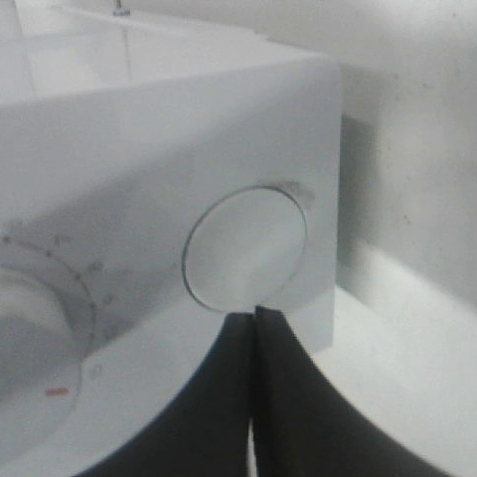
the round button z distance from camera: 5 inches
